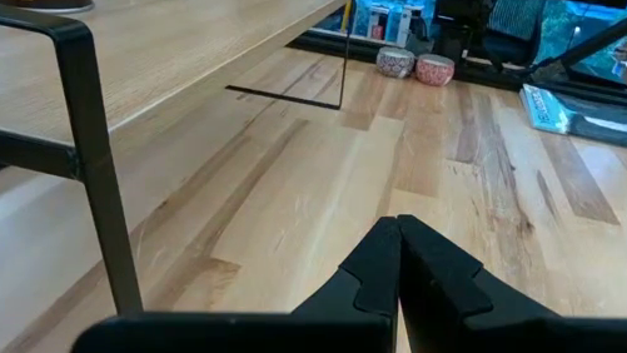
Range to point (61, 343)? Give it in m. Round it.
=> 0.23 metres.
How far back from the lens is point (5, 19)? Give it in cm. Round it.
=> 10 centimetres.
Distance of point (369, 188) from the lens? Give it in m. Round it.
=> 0.39 metres.
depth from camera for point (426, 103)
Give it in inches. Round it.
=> 23 inches.
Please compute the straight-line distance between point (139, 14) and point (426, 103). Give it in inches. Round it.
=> 17 inches.
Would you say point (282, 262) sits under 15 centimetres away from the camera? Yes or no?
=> No.
